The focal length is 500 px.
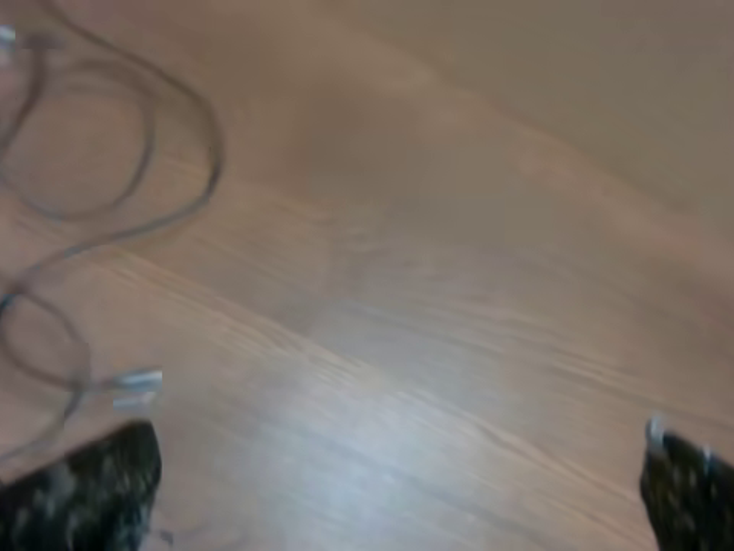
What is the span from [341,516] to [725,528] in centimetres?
38.1

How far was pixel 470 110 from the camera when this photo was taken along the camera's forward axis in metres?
0.598

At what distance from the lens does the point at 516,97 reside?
60.0 centimetres

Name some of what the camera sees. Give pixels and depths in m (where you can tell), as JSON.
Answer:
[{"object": "cables", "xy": [66, 213]}, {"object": "silver-tipped plug", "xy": [132, 384], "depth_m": 0.410}]

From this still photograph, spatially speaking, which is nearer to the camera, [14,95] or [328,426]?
[328,426]

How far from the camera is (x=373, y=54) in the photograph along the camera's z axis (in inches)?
23.47

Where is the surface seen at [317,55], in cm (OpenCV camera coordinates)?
(-5.6, -25.2, 57.5)

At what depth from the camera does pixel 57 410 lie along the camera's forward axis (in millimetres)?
392

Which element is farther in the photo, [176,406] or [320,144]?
[320,144]

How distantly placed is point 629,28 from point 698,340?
35.7 centimetres

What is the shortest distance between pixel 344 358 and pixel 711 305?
0.462 metres

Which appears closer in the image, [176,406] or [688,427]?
[176,406]

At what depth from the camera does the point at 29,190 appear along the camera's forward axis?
1.474 ft

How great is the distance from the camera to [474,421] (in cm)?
45.8

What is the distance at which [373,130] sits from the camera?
0.555 metres

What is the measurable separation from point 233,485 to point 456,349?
0.229m

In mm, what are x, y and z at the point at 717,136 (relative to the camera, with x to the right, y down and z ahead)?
(398, -157, 528)

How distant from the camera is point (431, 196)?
539 mm
